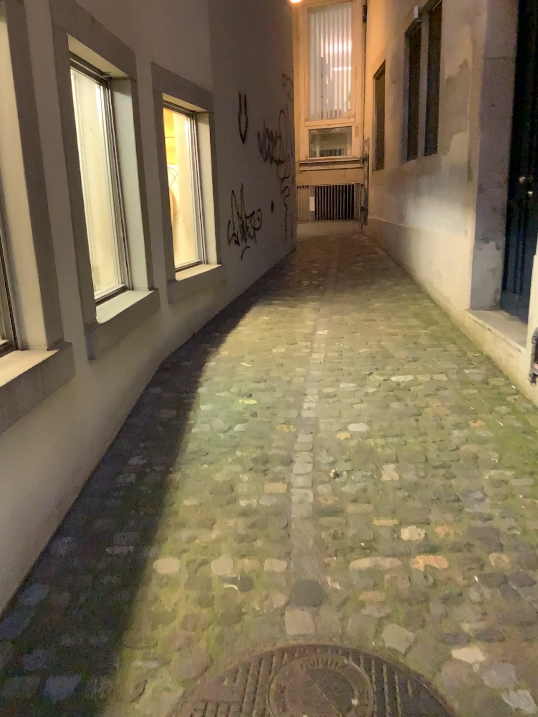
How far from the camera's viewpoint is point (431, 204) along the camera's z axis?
15.9 ft

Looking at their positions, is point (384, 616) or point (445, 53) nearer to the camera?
point (384, 616)

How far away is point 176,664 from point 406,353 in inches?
103

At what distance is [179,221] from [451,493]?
2937 mm

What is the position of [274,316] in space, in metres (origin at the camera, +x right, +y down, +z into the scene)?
(0.05, -0.28, 4.80)

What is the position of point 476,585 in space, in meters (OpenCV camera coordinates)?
(0.64, 0.72, 1.82)

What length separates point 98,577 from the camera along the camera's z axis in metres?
1.92

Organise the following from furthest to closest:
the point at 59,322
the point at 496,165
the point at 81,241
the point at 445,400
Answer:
the point at 496,165
the point at 445,400
the point at 81,241
the point at 59,322

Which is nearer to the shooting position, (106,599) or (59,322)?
(106,599)

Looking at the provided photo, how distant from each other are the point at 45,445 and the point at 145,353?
4.69 feet

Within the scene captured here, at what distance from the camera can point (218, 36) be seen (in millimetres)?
4961

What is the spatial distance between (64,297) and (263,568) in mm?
1254

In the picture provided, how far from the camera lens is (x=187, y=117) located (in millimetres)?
4496

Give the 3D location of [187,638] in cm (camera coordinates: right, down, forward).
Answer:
(-23, 82, 168)

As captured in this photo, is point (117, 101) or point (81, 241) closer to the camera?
point (81, 241)

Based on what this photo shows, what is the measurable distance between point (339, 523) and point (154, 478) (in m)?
0.81

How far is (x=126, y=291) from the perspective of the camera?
11.3 feet

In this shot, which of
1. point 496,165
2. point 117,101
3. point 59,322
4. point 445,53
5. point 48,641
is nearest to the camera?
point 48,641

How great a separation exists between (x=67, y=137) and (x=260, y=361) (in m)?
1.86

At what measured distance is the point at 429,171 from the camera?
4941 millimetres

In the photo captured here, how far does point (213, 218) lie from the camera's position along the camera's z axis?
481 cm

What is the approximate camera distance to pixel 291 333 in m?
4.34

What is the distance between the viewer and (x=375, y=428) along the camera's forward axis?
9.31 ft
